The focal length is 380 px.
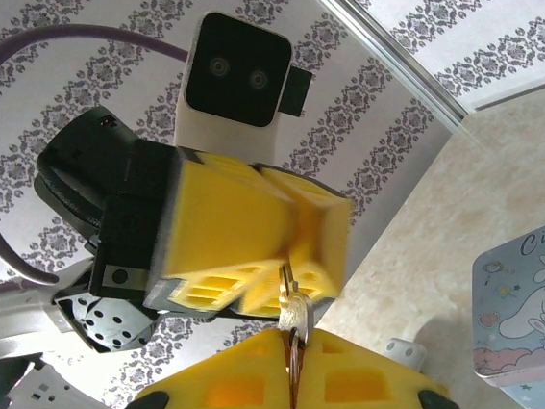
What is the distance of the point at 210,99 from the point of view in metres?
0.163

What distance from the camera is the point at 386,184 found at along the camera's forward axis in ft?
2.715

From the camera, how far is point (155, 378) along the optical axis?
746mm

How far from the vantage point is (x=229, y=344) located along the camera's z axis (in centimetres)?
77.6

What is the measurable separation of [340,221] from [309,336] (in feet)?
0.099

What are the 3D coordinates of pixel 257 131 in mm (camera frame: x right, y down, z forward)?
(-7, -34, 174)

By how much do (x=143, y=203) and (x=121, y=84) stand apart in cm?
65.7

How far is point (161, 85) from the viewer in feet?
2.416

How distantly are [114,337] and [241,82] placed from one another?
22.5cm

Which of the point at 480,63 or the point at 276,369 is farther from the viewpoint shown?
the point at 480,63

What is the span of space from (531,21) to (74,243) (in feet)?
2.808

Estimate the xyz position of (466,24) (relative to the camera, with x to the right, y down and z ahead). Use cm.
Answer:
(33.4, -30.9, 62.6)

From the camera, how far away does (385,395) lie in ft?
0.207

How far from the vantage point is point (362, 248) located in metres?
0.821

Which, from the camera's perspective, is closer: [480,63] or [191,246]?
[191,246]

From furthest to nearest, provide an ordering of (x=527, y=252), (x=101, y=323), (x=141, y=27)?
(x=141, y=27), (x=527, y=252), (x=101, y=323)

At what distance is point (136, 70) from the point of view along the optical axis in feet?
2.389

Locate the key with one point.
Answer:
[292,312]
